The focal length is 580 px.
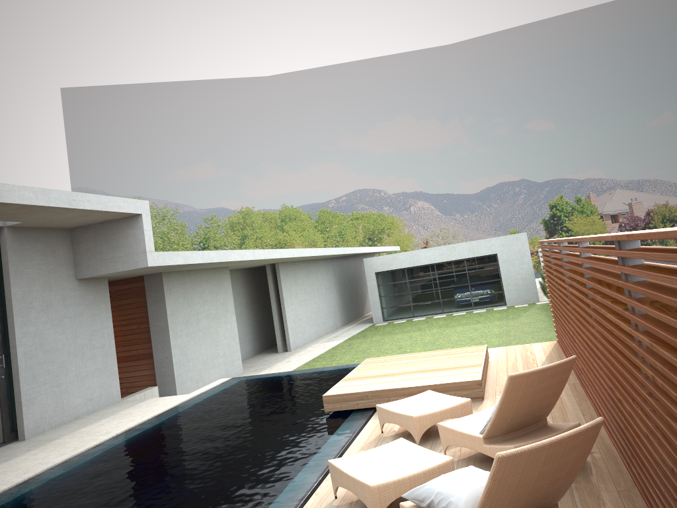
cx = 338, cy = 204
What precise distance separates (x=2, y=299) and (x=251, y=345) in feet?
38.2

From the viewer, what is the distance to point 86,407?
10.1 meters

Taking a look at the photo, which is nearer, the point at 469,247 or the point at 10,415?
the point at 10,415

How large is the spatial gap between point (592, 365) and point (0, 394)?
8.25 meters

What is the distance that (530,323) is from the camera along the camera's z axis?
17332mm

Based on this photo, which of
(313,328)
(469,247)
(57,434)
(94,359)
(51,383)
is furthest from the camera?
(469,247)

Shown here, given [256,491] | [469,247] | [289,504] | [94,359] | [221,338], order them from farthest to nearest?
[469,247] → [221,338] → [94,359] → [256,491] → [289,504]

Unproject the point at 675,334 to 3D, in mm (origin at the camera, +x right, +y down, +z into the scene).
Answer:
(1380, 530, 2394)

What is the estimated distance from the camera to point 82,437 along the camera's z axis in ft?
27.5

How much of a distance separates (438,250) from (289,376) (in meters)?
14.5

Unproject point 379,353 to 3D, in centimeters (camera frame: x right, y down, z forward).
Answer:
(111, 406, 1597)

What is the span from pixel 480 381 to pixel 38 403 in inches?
269

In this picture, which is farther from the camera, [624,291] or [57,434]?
[57,434]

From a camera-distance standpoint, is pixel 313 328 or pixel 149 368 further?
pixel 313 328

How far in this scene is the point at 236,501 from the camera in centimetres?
497

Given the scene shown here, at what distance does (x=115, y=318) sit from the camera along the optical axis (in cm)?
1358

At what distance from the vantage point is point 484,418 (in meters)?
5.25

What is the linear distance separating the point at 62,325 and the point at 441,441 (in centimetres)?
732

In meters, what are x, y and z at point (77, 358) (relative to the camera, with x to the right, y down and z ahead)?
(-4.52, 2.65, 10.12)

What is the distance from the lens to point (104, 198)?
363 inches

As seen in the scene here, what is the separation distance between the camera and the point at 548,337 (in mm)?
14193

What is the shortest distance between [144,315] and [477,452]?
996cm

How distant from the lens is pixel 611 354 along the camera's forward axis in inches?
165
